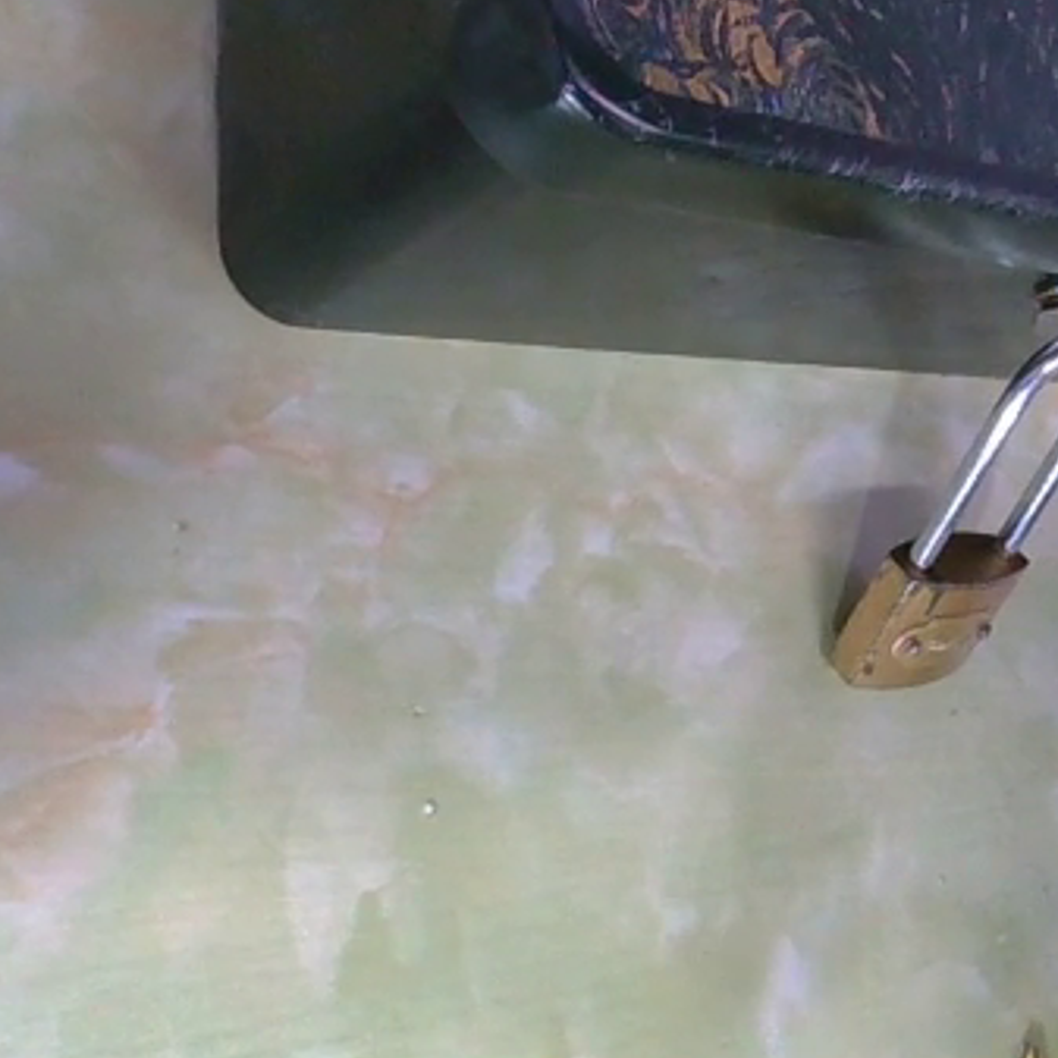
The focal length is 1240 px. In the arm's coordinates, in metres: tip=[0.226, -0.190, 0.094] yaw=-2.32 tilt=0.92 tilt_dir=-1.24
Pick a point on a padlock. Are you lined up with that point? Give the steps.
Padlock: at (940, 588)
Going straight down, the gripper lands at: (183, 736)
Error right in the picture ≈ 0.118 m
Error up in the picture ≈ 0.024 m
Picture right, in the arm's axes = (cos(yaw), sin(yaw)) = (cos(-2.32), sin(-2.32)) = (-0.681, -0.732)
Picture up, in the arm's axes = (-sin(yaw), cos(yaw)) = (0.732, -0.681)
Move = error right · picture right + error up · picture up = 0.118 · (-0.681, -0.732) + 0.024 · (0.732, -0.681) = (-0.063, -0.103) m
Target = tip + move = (0.226, -0.190) + (-0.063, -0.103) = (0.163, -0.293) m
Distance to move = √((-0.063)² + (-0.103)²) = 0.121 m
Lined up (within 0.02 m)? 0.121 ≥ 0.02, so no
